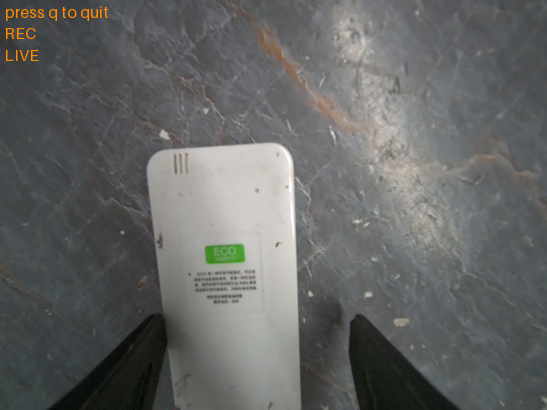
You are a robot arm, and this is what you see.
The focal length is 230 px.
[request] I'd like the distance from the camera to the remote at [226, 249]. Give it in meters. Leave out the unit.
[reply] 0.088
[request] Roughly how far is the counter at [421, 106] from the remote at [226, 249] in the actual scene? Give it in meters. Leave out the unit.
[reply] 0.093
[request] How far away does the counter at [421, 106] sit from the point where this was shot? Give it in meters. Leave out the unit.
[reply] 0.095
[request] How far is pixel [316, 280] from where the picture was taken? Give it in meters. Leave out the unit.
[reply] 0.107
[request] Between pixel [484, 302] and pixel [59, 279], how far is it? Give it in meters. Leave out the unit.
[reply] 0.197
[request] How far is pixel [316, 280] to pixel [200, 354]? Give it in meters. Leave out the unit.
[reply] 0.058
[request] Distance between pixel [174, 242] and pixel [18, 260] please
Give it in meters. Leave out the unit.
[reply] 0.090
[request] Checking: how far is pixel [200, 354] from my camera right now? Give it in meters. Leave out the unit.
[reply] 0.096
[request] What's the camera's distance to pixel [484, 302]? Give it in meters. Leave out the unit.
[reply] 0.108
